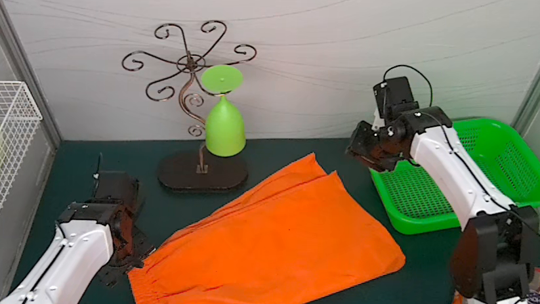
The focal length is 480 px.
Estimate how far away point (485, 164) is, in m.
1.171
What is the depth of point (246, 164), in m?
1.164
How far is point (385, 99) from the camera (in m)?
0.843
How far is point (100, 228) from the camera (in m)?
0.609
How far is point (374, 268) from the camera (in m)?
0.973
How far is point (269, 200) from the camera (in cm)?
107.9
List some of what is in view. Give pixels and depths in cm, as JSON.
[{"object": "green plastic goblet", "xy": [226, 135], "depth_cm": 94.0}, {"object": "dark metal scroll cup stand", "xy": [203, 171], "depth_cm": 115.0}]
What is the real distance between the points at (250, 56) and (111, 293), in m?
0.497
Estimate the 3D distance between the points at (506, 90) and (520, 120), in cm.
9.5
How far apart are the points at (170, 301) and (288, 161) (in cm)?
44.7
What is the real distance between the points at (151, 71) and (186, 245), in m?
0.347
